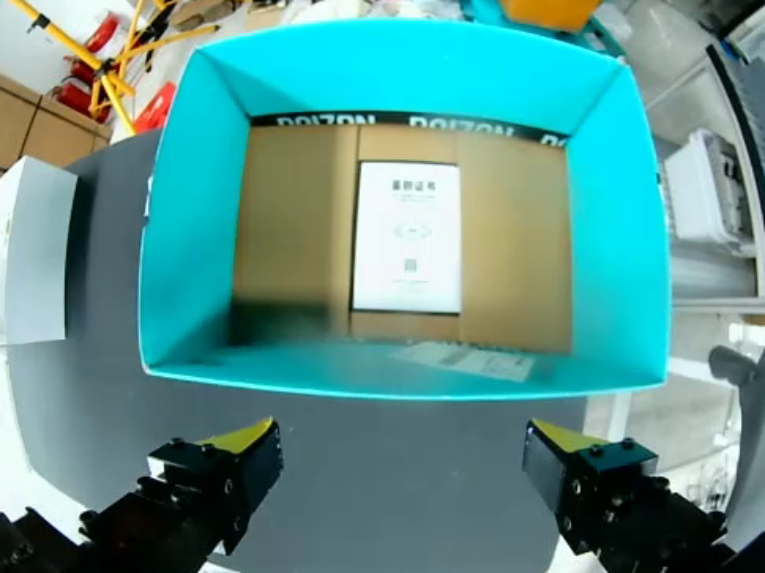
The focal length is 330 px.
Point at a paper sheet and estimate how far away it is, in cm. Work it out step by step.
Position in the image: (407, 235)
Edges: (355, 235), (459, 239)
Size in the image = √((459 - 355)² + (239 - 235)²) = 104 px
Actual size ≈ 11.0 cm
Distance from the camera = focal length × actual size / size in the image = 330 × 11.0 / 104 = 34.9 cm
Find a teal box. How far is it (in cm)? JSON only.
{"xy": [167, 251], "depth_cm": 21.9}
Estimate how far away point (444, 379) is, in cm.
22.0
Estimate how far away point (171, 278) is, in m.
0.23
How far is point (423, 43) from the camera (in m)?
0.22
